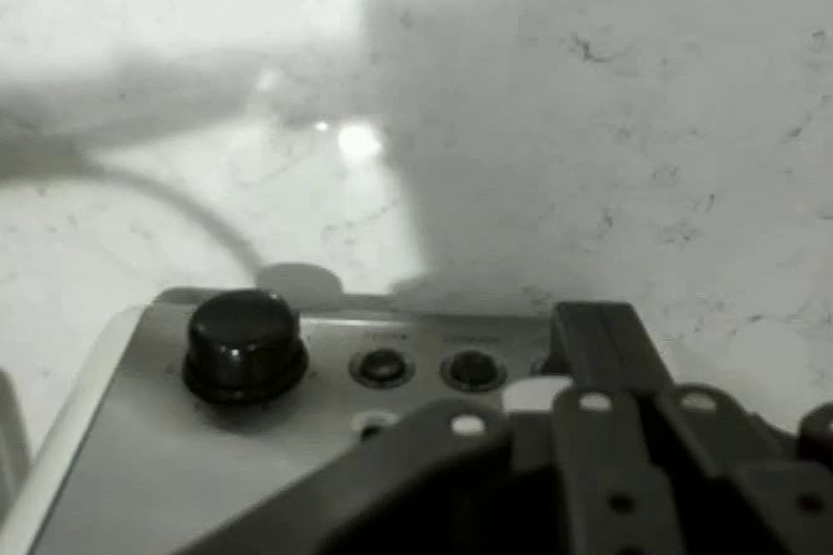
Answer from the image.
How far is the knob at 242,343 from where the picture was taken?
~0.206 m
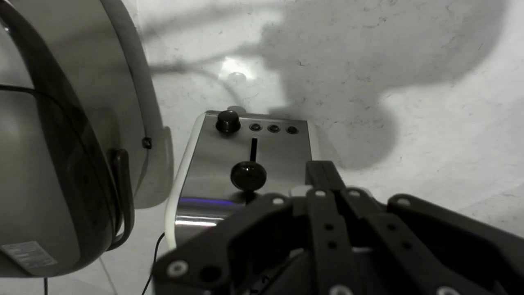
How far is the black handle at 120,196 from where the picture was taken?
~0.322 m
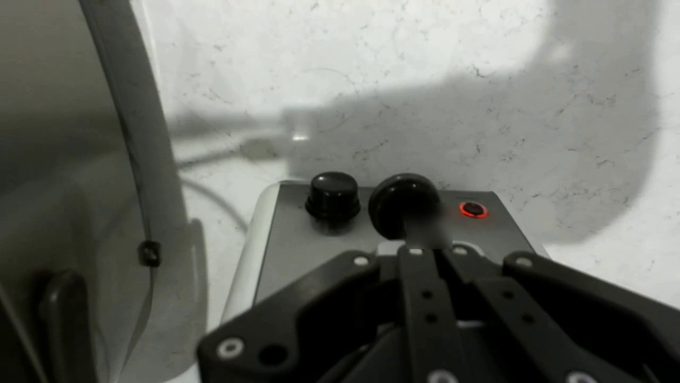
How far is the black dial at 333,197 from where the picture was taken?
~0.196 m
